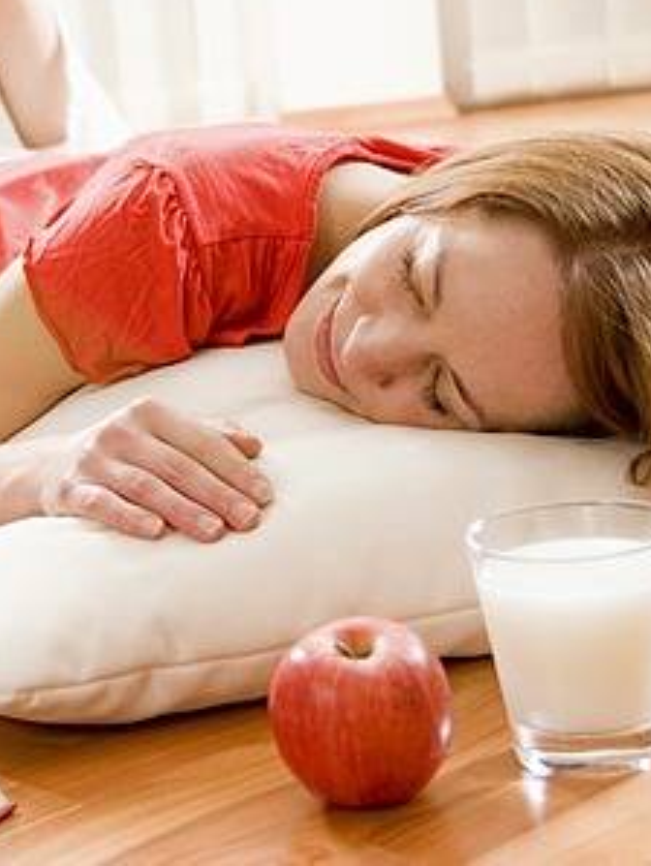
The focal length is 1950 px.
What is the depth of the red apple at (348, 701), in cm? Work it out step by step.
Edges: (358, 616), (358, 808)
True size ≈ 10.5 cm
Size in pixels = 808 - 616 = 192 px
Distance = focal length · true size / size in pixels = 1950 · 10.5 / 192 = 106.6 cm
